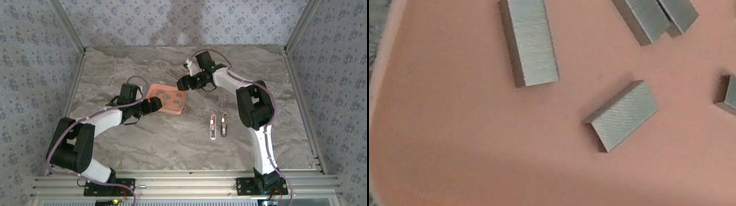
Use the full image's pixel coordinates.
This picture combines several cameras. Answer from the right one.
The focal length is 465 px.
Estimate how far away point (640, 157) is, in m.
0.168
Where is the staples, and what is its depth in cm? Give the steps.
Pixel: (528, 40)
Opposite edges: (507, 44), (551, 35)
Span in the image = √((551 − 507)² + (44 − 35)²) = 45 px
Real span ≈ 1.4 cm
Depth = focal length × real span ÷ span in the image = 465 × 1.4 ÷ 45 = 14.5 cm
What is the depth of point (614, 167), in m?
0.161
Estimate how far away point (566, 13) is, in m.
0.154
